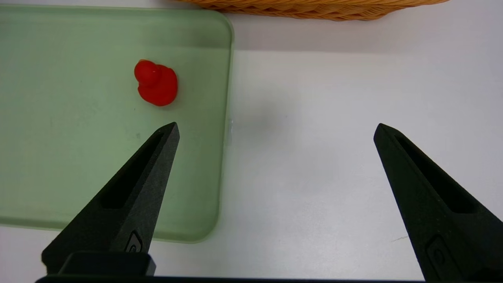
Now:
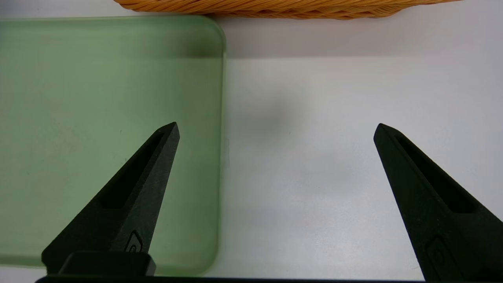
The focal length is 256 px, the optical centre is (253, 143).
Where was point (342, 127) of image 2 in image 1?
[333, 113]
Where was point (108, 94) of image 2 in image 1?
[125, 75]
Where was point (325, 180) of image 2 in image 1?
[316, 159]
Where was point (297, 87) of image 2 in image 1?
[295, 77]
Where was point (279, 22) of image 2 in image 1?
[281, 20]
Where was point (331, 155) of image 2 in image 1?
[322, 138]
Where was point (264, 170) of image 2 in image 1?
[262, 149]
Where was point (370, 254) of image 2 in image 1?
[354, 227]
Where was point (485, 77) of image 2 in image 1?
[457, 76]
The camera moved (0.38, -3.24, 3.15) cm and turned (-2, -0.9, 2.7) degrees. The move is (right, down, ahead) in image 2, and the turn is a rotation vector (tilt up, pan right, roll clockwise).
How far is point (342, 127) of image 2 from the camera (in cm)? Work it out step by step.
Same point in image 1: (333, 113)
Lens distortion: small
Without the rotation = (333, 113) rotated by (2, 0.9, -2.7) degrees = (336, 100)
Parallax in y = 100 − 127 = -27 px
Pixels from centre = 100 − 143 = -43 px
Depth = (focal length × move down − pixels from centre × move ahead) ÷ parallax = (256 × (-3.24) − (-43) × 3.15) ÷ (-27) = (-829.44 − (-135.45)) ÷ (-27) = -693.99 ÷ (-27) = 25.7 cm
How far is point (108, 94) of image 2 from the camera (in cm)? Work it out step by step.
Same point in image 1: (125, 75)
Lens distortion: small
Without the rotation = (125, 75) rotated by (2, 0.9, -2.7) degrees = (126, 72)
Parallax in y = 72 − 94 = -22 px
Pixels from centre = 72 − 143 = -71 px
Depth = (focal length × move down − pixels from centre × move ahead) ÷ parallax = (256 × (-3.24) − (-71) × 3.15) ÷ (-22) = (-829.44 − (-223.65)) ÷ (-22) = -605.79 ÷ (-22) = 27.5 cm
